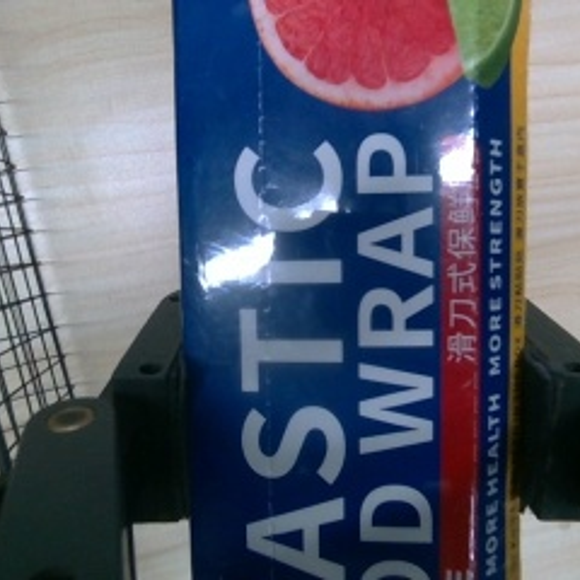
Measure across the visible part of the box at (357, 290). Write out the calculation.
Physical size ≈ 4.5 cm
Edge pixels: (182, 290), (506, 290)
Size in pixels = 506 - 182 = 324 px
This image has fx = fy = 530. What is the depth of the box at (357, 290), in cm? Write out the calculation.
Distance = focal length · physical size / size in pixels = 530 · 4.5 / 324 = 7.4 cm
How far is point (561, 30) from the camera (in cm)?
23.0
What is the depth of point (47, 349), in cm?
21.6
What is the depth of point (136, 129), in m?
0.210
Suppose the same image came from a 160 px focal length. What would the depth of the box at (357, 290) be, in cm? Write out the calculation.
Distance = focal length · physical size / size in pixels = 160 · 4.5 / 324 = 2.2 cm
